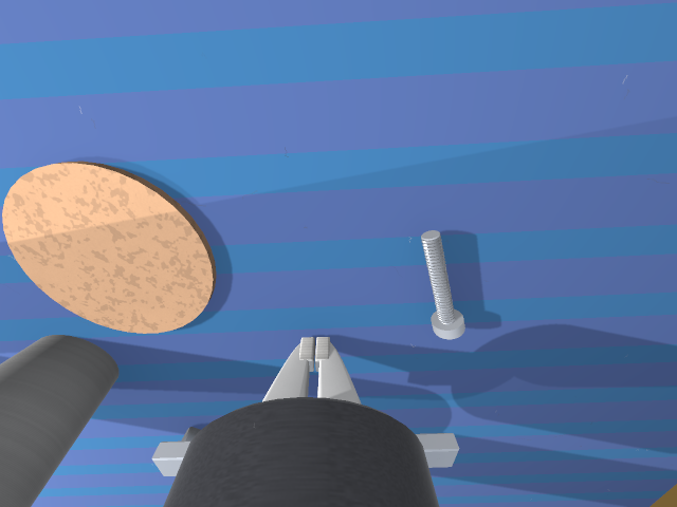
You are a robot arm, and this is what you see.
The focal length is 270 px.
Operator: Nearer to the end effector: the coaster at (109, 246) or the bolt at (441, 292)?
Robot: The bolt.
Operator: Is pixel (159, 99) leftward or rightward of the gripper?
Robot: Left.
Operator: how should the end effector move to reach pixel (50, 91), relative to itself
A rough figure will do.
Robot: 9 cm left, then 12 cm up, then 1 cm forward.
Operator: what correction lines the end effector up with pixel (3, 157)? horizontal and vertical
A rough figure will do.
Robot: 12 cm left, then 10 cm up.
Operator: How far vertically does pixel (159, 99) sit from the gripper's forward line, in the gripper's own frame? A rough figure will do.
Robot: 12 cm up.
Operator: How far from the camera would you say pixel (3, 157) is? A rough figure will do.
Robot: 10 cm.
